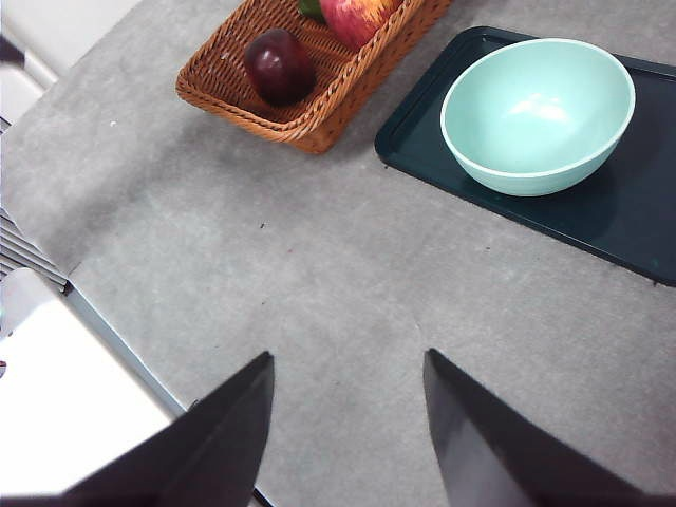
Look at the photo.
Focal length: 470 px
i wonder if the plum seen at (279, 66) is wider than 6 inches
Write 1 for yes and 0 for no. 0
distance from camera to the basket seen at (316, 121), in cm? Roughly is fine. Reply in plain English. From the viewpoint of this photo, the basket seen at (316, 121) is 38 centimeters away.
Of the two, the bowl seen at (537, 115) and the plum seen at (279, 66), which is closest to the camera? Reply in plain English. Of the bowl seen at (537, 115) and the plum seen at (279, 66), nearest the camera position is the bowl.
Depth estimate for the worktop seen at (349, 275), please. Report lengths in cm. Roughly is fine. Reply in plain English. The camera sees the worktop seen at (349, 275) at a depth of 37 centimeters.
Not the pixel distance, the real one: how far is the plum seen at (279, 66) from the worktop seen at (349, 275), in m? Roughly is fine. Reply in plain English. distance from the plum seen at (279, 66) to the worktop seen at (349, 275) is roughly 0.21 meters
